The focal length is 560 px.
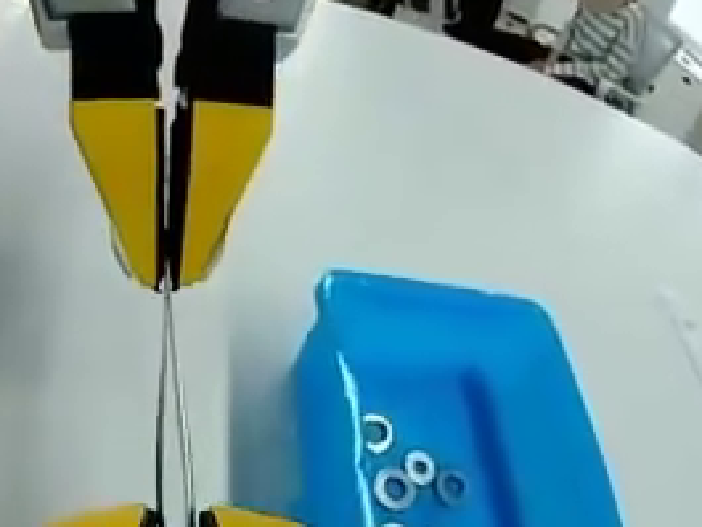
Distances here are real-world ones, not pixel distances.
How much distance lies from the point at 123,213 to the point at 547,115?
64.0cm

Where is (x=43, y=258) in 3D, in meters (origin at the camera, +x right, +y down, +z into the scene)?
(-0.141, -0.002, 0.231)

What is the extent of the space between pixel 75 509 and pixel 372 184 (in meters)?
0.28

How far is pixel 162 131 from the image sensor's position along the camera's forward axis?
0.412 ft

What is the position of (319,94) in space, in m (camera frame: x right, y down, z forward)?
(-0.022, -0.140, 0.453)

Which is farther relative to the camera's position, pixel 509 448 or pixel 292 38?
pixel 509 448

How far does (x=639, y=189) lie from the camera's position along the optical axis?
0.63 meters

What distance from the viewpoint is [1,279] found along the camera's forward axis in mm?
213

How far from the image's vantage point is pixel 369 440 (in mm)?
234

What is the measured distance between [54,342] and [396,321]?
0.480 ft

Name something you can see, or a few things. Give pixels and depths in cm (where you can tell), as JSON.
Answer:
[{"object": "container", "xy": [528, 459], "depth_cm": 24.3}, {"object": "tweezers", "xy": [173, 382]}]

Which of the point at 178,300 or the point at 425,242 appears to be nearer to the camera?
the point at 178,300

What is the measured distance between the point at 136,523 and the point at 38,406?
0.12m

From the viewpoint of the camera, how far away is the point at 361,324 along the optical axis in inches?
9.44

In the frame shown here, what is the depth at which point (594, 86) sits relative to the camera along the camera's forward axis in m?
1.96

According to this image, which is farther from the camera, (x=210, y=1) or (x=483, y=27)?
(x=483, y=27)

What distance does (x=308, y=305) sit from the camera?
10.99 inches

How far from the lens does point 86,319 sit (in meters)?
0.22
